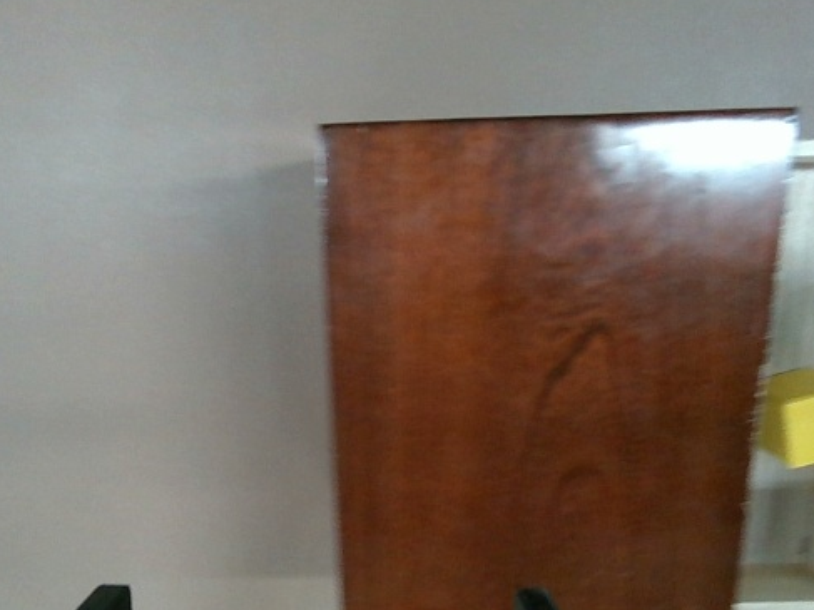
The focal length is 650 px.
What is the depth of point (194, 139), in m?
0.556
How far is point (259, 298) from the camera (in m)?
0.588
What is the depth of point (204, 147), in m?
0.557
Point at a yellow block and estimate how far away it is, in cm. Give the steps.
Position in the image: (813, 411)
Endpoints: (812, 370), (812, 463)
Span in the image = 463 - 370 = 93 px
Physical span ≈ 6.6 cm
Distance from the camera = focal length · physical span / span in the image = 650 · 6.6 / 93 = 46.1 cm
